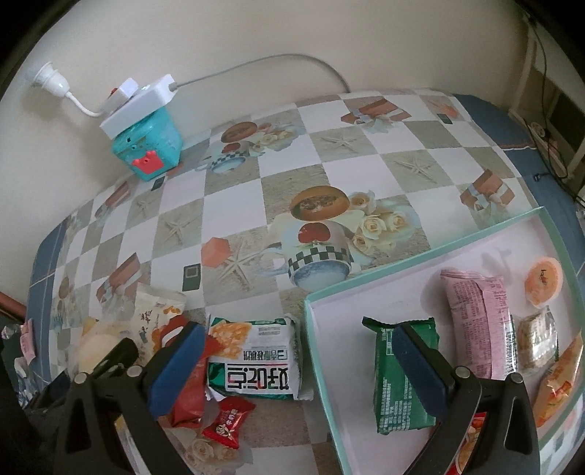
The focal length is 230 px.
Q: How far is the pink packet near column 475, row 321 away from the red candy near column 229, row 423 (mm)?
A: ~177 millimeters
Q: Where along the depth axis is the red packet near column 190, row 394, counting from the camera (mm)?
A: ~116 millimeters
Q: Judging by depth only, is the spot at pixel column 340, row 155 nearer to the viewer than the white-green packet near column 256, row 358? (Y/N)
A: N
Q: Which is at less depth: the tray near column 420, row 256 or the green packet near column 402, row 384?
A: the green packet
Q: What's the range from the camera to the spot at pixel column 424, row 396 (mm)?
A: ~67 millimeters
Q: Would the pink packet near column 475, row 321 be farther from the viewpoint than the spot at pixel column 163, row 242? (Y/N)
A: N
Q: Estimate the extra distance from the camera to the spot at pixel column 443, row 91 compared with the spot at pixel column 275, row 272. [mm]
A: ~76 millimeters
